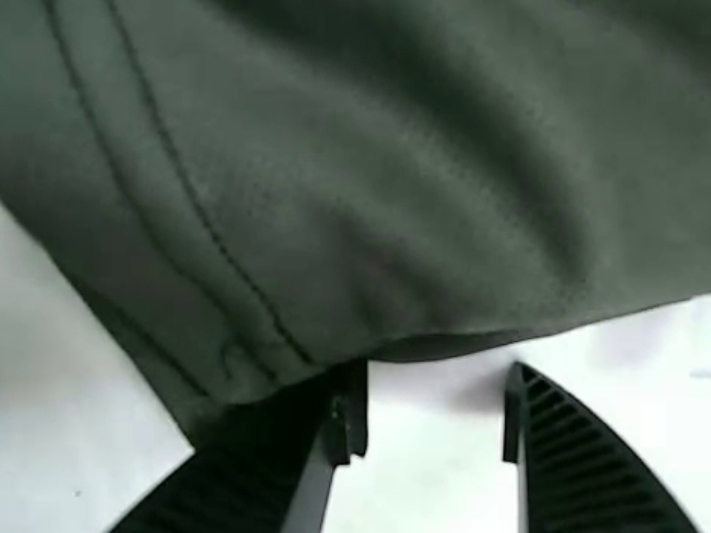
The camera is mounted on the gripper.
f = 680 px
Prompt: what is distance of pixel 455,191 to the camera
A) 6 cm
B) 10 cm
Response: B)

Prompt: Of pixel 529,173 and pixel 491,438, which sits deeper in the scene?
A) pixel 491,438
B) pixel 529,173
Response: A)

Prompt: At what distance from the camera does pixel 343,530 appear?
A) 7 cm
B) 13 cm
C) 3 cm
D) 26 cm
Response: B)

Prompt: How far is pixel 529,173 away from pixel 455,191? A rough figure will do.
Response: 1 cm

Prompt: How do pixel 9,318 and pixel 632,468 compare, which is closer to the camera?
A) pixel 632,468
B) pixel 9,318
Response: A)

